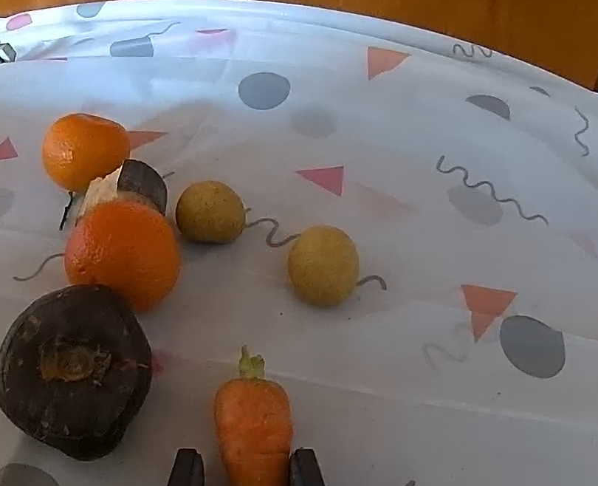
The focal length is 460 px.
* **viewer distance to the spot at pixel <53, 309>:** 11cm
* **lens-to-spot at pixel <234, 249> distance:** 17cm
* **camera-to-spot at pixel <225, 66> distance:** 26cm
* **true distance the spot at pixel <231, 283> to the spot at pixel <48, 75>:** 21cm
* **estimated depth of the spot at pixel <48, 75>:** 26cm
* **camera range to the spot at pixel <231, 283>:** 16cm
* **the spot at pixel <423, 27> distance to camera:** 35cm
* **the spot at pixel <16, 196> distance to camera:** 19cm
